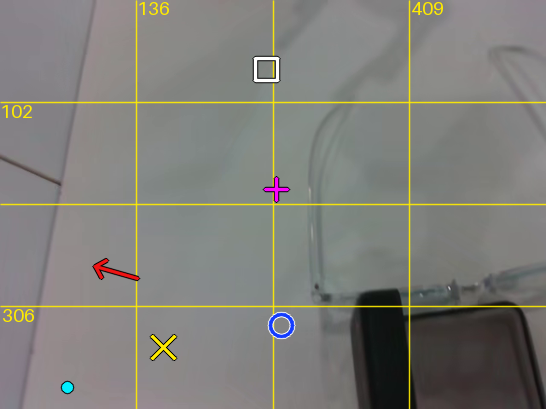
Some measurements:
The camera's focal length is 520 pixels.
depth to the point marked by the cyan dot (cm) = 38.2
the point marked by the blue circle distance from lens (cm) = 31.0
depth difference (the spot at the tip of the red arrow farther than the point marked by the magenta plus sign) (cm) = 6.5
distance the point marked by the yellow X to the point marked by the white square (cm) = 21.1
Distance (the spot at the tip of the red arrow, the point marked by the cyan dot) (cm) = 9.0
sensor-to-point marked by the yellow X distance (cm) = 35.1
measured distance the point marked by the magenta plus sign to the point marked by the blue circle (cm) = 8.9
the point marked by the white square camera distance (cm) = 38.4
